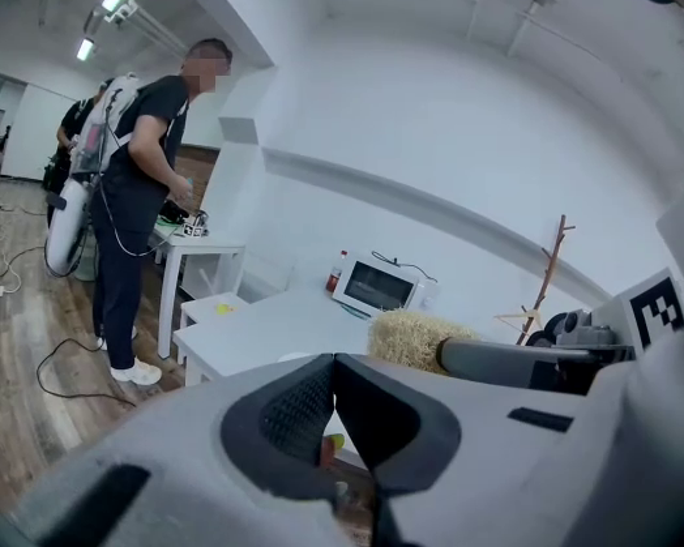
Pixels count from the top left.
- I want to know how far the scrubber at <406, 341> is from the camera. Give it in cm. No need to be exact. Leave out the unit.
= 14
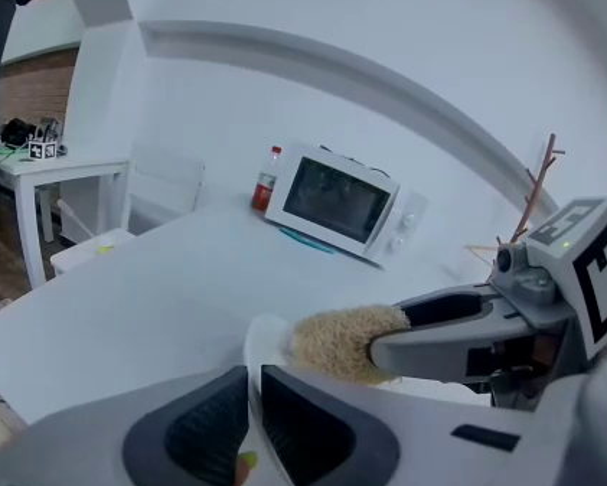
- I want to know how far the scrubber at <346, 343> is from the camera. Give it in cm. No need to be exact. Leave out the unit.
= 15
